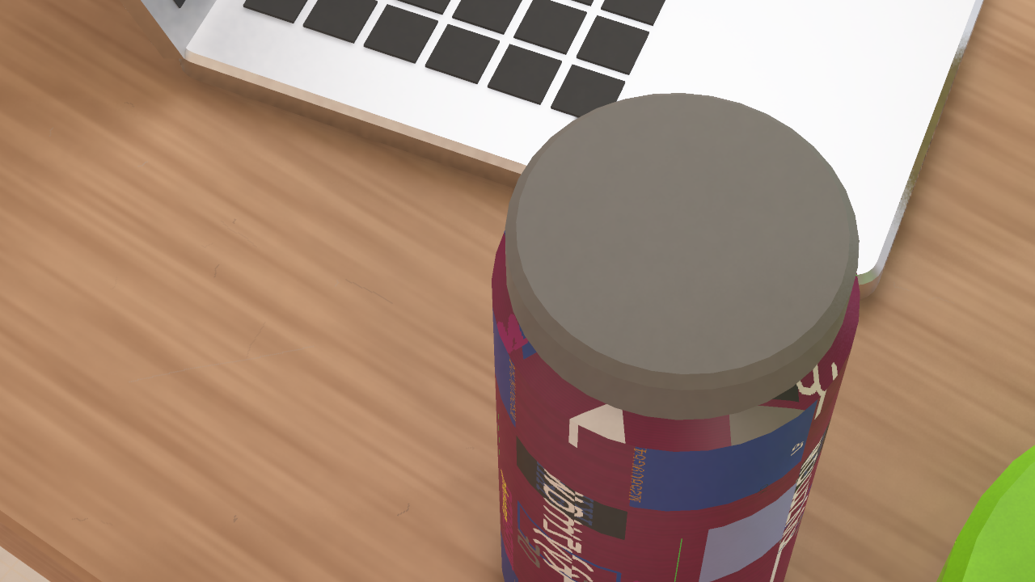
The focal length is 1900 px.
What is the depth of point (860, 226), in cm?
50.4
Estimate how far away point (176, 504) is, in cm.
47.7
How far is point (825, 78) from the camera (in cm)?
53.0
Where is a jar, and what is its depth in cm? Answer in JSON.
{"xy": [668, 343], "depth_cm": 32.6}
